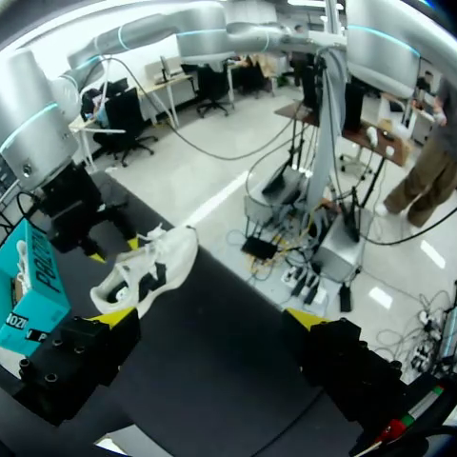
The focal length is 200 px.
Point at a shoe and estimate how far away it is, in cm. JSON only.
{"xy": [149, 271], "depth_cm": 39.9}
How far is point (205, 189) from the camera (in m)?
1.802
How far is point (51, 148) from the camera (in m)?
0.159
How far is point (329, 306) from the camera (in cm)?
99.0
